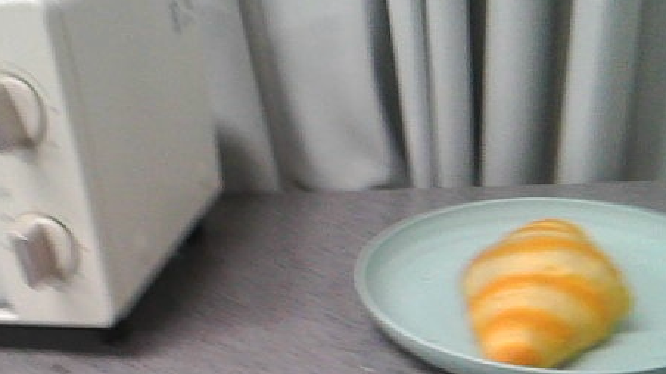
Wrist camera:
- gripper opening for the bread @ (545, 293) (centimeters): 7
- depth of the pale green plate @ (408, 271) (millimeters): 459
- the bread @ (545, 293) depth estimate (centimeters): 35
